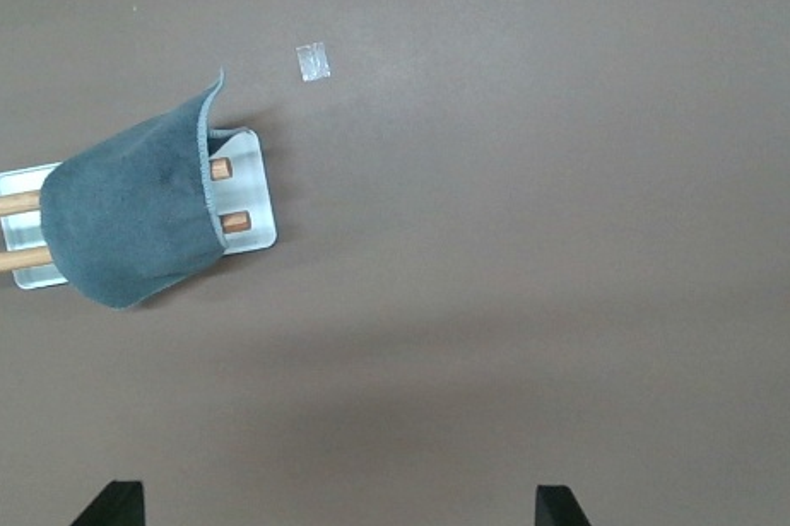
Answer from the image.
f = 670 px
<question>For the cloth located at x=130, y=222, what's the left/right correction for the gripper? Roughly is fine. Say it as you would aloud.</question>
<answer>left: sixteen centimetres</answer>
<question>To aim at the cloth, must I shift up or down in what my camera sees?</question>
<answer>up</answer>
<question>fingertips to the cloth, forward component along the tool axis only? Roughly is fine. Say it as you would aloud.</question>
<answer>twenty-nine centimetres</answer>
